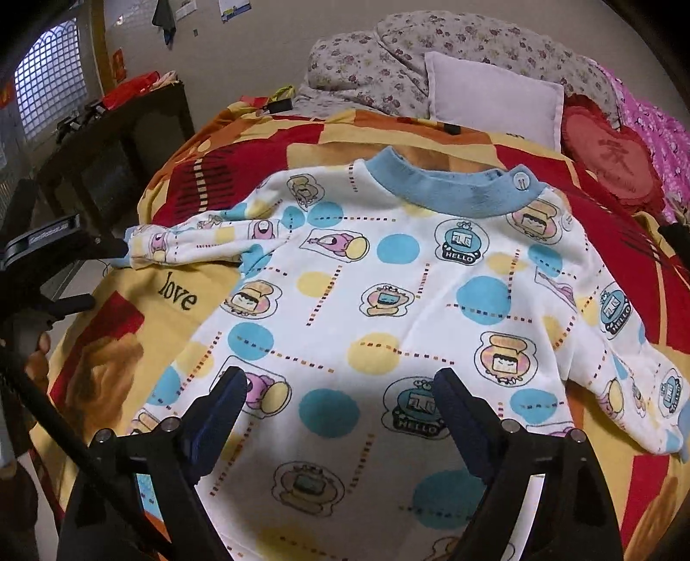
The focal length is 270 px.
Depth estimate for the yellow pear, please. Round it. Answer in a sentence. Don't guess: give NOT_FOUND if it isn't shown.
NOT_FOUND
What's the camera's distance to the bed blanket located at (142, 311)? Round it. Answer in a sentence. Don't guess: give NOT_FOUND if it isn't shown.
I'd estimate 0.19 m.
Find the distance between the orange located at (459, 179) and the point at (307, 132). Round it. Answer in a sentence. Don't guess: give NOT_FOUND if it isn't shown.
NOT_FOUND
